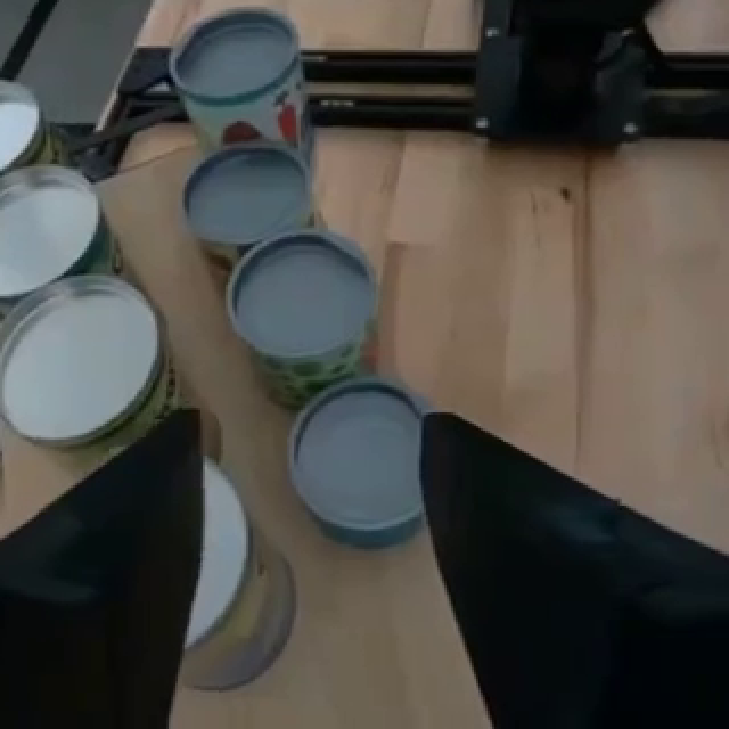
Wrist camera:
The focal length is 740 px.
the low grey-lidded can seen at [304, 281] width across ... 6.1 cm
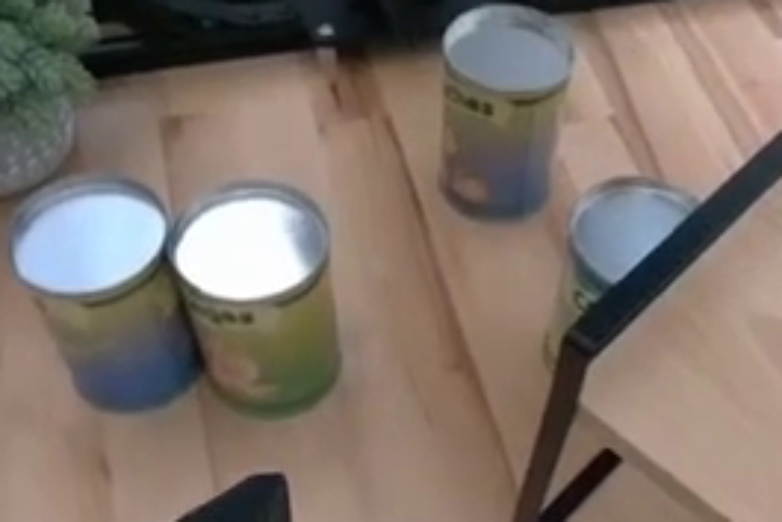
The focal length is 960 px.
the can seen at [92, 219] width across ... 5.5 cm
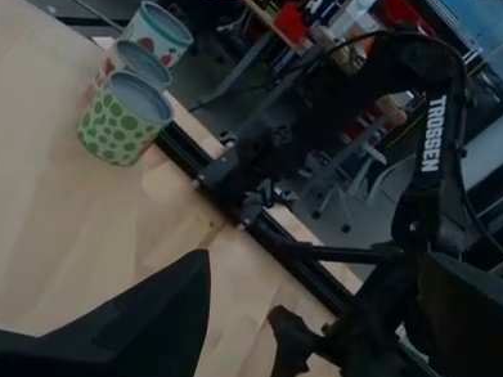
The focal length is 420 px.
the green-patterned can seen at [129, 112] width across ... 6.0 cm
